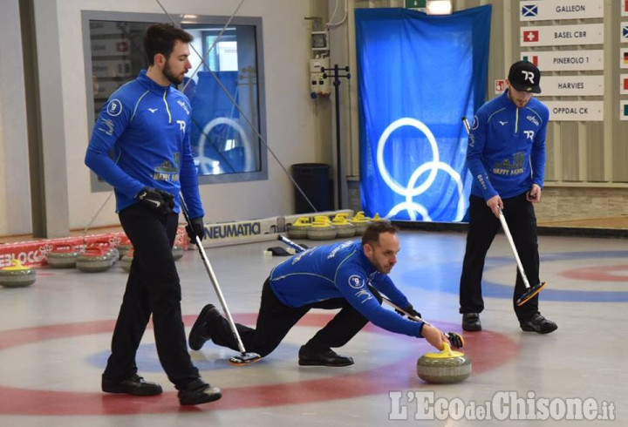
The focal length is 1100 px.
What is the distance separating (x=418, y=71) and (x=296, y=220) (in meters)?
2.59

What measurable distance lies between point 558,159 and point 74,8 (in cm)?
587

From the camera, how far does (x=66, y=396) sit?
18.3 feet

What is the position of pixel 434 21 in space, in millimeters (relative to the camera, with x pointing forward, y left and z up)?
(13695, -1507, 2398)

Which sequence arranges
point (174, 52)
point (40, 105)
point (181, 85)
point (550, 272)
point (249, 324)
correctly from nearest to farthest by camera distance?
point (174, 52) < point (249, 324) < point (550, 272) < point (40, 105) < point (181, 85)

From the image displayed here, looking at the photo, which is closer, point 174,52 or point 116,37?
point 174,52

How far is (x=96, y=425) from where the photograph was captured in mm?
4996

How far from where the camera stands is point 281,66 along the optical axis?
49.1ft

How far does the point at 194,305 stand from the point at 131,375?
2811 millimetres

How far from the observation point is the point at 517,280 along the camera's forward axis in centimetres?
715

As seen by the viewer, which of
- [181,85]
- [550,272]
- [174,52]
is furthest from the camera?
[181,85]

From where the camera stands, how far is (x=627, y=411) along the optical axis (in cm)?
502

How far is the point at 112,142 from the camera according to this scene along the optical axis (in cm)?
521

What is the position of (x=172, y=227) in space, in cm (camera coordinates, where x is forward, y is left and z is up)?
(544, 70, -7)

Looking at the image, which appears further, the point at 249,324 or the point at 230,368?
the point at 249,324

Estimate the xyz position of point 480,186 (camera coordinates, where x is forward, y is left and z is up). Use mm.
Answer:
(7062, -1069, 171)

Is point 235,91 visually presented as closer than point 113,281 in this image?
No

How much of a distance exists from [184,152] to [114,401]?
1296 millimetres

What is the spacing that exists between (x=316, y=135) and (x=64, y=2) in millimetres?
4319

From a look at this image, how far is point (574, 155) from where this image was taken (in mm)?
12727

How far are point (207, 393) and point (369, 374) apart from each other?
1.02m

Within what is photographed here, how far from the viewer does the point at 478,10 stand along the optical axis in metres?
13.3

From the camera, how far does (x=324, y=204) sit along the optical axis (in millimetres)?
14727
